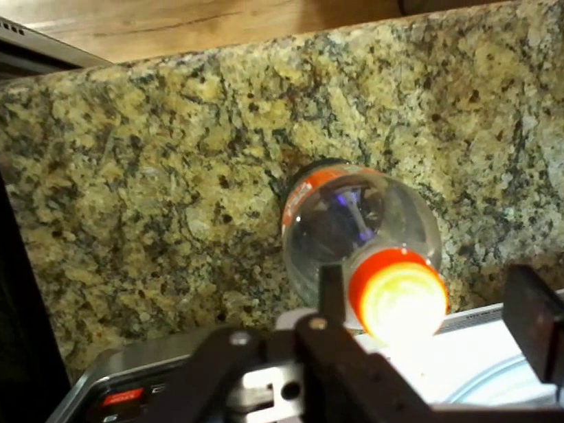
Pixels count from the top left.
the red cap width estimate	29 mm
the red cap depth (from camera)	157 mm
